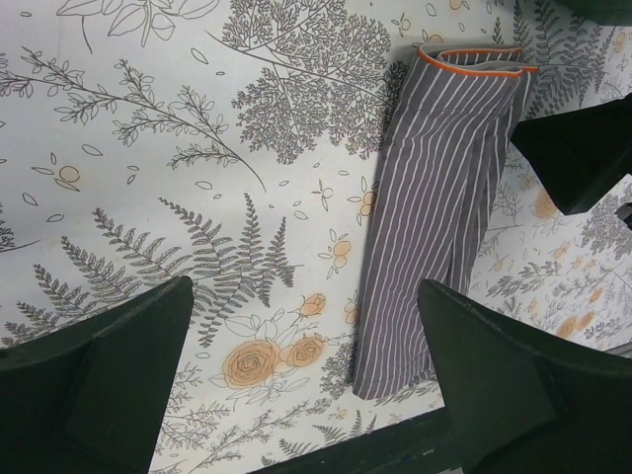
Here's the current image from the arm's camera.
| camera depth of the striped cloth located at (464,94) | 20.8 centimetres |
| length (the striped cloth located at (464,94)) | 25.7 centimetres |
